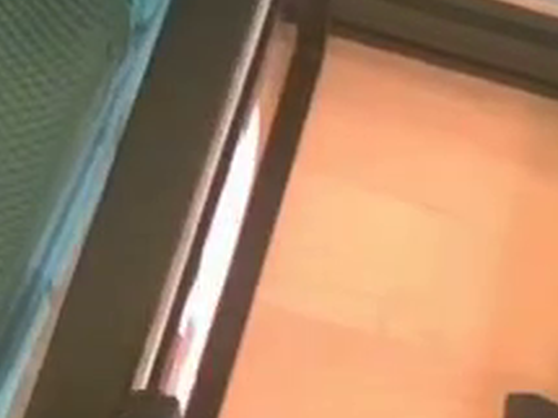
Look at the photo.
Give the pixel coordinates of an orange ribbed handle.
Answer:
not in view
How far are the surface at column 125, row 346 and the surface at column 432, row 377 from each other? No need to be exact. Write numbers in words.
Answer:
twenty centimetres
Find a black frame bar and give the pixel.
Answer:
column 203, row 167
